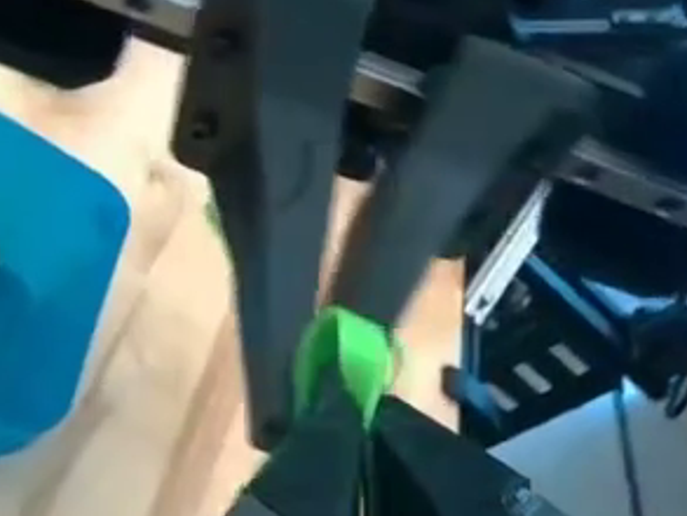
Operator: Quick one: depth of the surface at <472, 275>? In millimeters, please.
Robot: 657 millimeters
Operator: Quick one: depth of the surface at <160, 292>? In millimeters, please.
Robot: 392 millimeters
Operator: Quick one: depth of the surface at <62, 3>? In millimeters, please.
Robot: 170 millimeters
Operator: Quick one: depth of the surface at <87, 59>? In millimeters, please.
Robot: 177 millimeters
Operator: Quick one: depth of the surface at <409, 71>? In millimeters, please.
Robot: 163 millimeters
